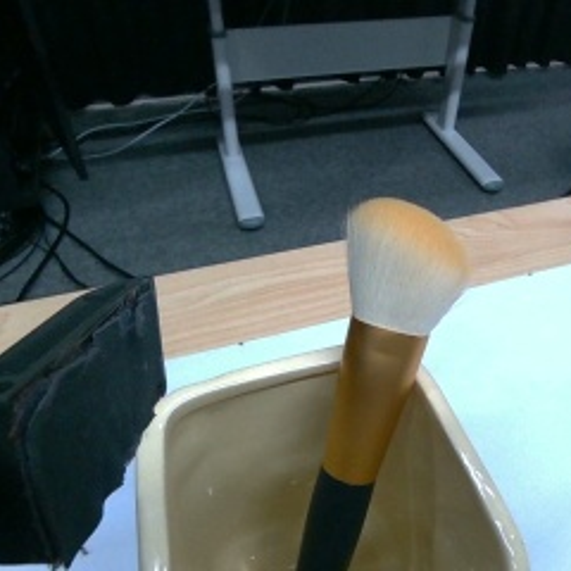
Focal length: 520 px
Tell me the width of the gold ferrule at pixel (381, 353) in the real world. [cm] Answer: 1.8 centimeters
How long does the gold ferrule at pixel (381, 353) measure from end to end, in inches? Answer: 1.7 inches
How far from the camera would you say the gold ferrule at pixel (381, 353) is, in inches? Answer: 5.4 inches
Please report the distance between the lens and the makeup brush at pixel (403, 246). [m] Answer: 0.128 meters
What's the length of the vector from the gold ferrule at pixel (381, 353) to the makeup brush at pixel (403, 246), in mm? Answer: 30 millimeters
